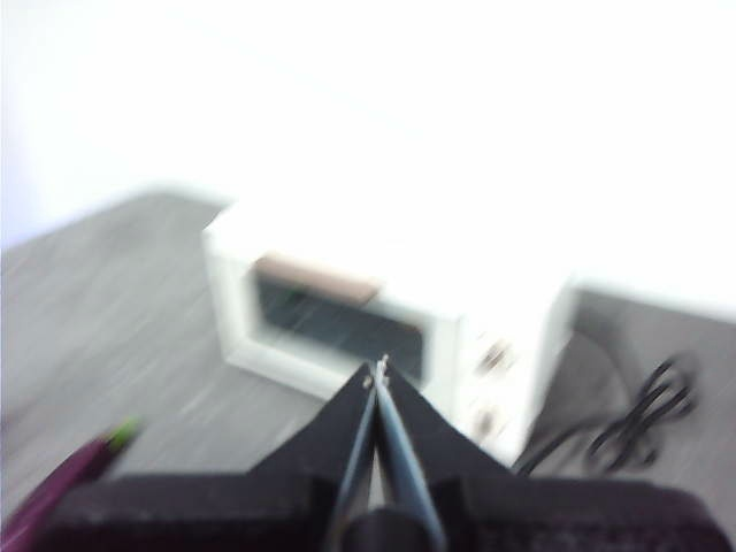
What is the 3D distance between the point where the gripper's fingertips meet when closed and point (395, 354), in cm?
37.9

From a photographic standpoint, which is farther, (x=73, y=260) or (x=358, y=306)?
(x=73, y=260)

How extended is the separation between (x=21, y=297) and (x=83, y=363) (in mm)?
231

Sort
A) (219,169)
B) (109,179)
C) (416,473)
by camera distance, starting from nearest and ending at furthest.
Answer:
(416,473)
(219,169)
(109,179)

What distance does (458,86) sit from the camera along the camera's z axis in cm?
75.9

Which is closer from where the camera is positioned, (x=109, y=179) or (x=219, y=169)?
(x=219, y=169)

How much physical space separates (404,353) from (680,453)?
0.303m

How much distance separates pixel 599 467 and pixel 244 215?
446mm

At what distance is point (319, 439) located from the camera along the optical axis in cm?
8.9

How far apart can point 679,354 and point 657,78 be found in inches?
13.65

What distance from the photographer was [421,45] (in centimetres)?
75.3

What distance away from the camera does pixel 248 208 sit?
0.575m

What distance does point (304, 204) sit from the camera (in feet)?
1.918

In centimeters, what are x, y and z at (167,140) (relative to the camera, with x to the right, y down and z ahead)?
(-42.6, -27.1, 105.8)

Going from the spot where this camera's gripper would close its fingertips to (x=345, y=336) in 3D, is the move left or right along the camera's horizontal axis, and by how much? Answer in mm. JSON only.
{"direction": "left", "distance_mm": 33}

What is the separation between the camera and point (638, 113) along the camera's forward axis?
67.0 cm

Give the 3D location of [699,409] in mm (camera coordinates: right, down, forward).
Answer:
(360, 152, 581)

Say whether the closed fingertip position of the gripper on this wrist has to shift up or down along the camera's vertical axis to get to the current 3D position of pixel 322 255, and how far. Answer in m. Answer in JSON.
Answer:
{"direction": "up", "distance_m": 0.043}

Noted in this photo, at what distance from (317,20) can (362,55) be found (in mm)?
90

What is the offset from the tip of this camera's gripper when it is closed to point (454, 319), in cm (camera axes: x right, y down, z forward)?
(6.7, 1.3, 31.4)

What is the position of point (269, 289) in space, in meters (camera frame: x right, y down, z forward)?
(-0.116, 0.016, 0.558)

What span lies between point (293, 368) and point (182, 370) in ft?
0.529

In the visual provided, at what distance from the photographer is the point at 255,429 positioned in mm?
568

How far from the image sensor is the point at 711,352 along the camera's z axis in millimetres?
665

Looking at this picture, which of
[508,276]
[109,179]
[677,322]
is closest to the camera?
[508,276]

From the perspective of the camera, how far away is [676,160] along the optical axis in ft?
2.223

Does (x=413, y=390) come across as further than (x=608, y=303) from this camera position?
No
